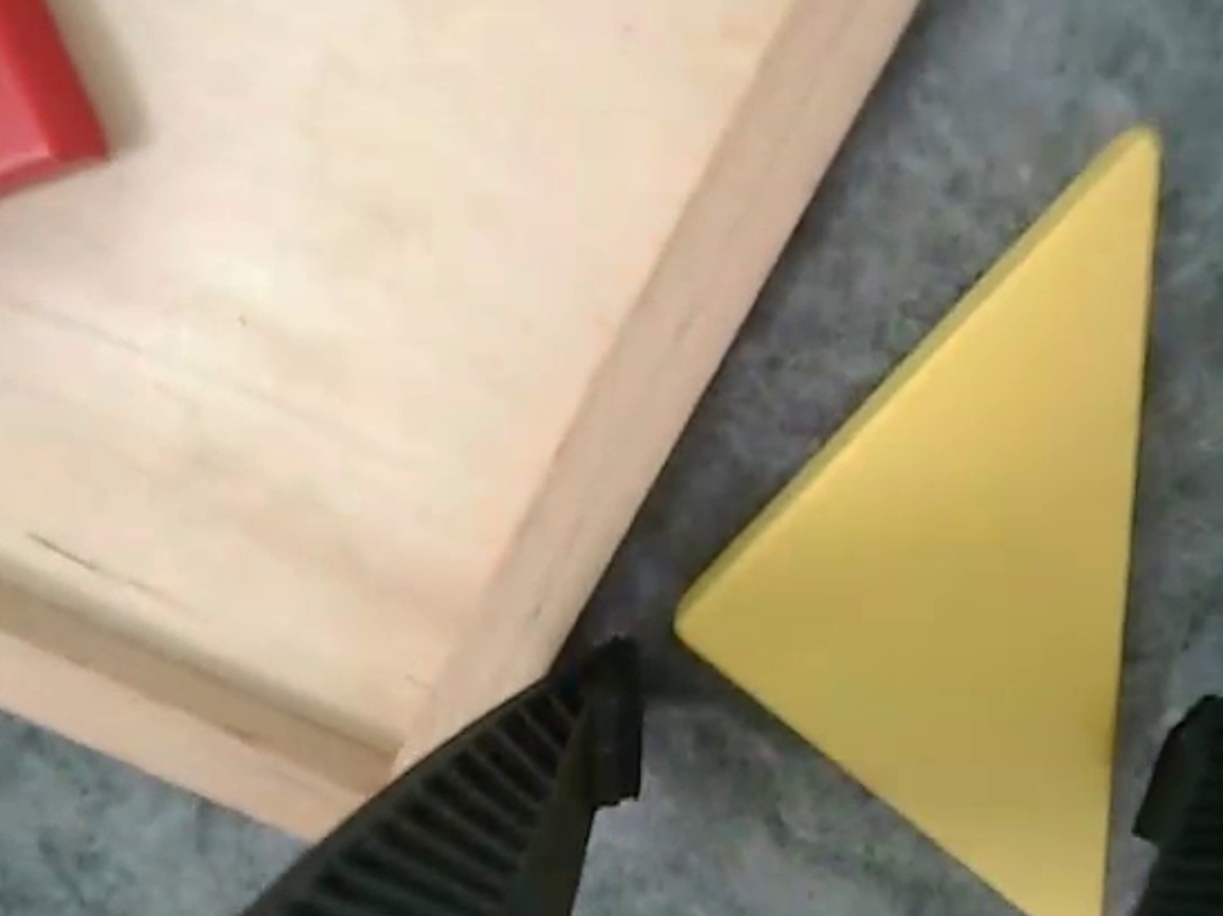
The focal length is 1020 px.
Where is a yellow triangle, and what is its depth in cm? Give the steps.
Pixel: (919, 605)
Endpoints: (759, 516), (1127, 544)
Size in the image = √((1127 − 759)² + (544 − 516)²) = 369 px
Real size ≈ 4.4 cm
Distance from the camera = focal length × real size / size in the image = 1020 × 4.4 / 369 = 12.2 cm
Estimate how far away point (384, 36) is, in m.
0.115
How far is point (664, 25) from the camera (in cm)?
11.5
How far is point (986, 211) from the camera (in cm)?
12.0
